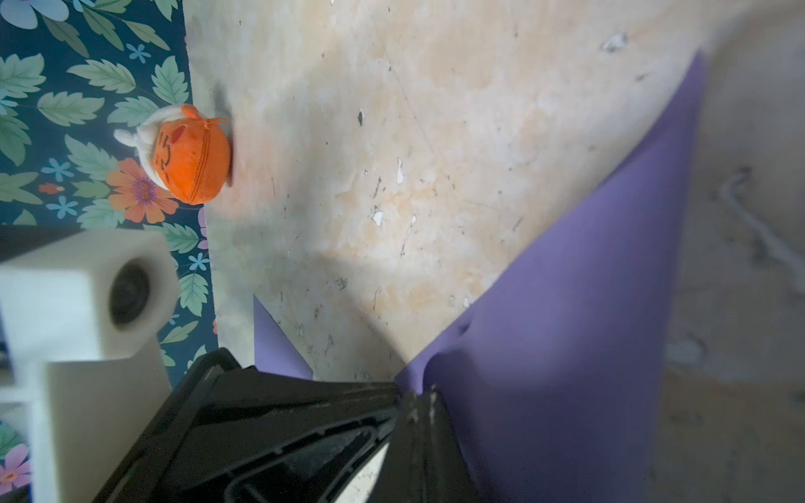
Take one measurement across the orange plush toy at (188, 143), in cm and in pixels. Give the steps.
Actual size ≈ 10.1 cm
Opposite edges: (149, 177), (217, 118)
Apparent size = √((217 − 149)² + (177 − 118)²) = 90 px
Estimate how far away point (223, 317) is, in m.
0.45
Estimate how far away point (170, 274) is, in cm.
9.7
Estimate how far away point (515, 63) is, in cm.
8.2
